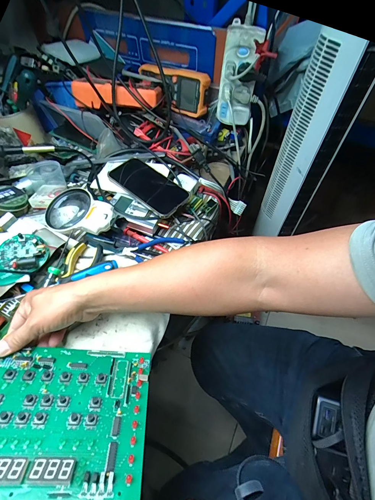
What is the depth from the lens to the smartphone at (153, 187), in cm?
52.8
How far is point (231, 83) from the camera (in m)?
0.533
